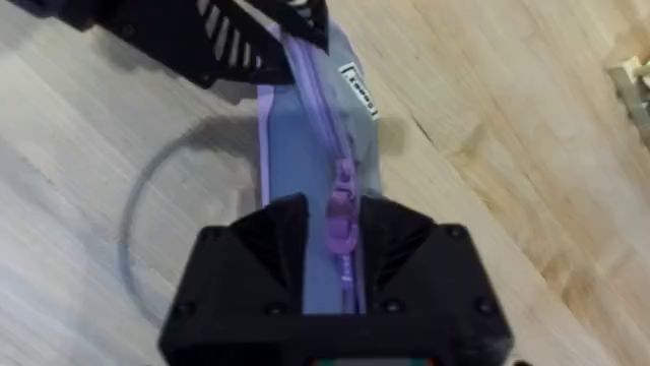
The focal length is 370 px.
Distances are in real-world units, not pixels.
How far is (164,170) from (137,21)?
0.14 metres

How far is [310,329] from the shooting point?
0.323 ft

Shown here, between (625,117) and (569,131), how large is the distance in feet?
0.20

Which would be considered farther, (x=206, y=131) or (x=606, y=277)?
(x=606, y=277)

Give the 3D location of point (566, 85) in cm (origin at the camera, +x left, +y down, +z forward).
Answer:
(-21.2, -8.3, 33.3)

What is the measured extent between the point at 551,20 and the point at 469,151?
13.5 cm

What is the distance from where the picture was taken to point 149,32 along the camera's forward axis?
0.525 feet

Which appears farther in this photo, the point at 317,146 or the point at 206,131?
the point at 206,131

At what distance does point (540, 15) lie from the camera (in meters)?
0.32

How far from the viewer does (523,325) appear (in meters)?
0.35

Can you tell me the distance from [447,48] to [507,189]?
13.5 cm

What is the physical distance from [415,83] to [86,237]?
0.28 meters

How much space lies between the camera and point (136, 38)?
16.0 centimetres

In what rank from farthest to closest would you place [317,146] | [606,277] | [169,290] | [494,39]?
[606,277] → [494,39] → [169,290] → [317,146]

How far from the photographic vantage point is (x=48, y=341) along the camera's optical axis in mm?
270

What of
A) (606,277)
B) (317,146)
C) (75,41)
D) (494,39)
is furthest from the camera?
(606,277)

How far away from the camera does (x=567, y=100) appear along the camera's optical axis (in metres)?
0.34

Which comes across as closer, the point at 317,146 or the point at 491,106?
the point at 317,146

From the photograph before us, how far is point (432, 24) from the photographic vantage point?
0.30 m

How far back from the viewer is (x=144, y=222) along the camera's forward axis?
274 mm

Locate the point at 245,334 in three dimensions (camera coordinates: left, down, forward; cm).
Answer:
(2.2, 4.1, 9.8)

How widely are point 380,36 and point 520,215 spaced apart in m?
0.20

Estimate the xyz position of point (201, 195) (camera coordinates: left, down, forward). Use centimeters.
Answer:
(9.6, 1.3, 28.0)
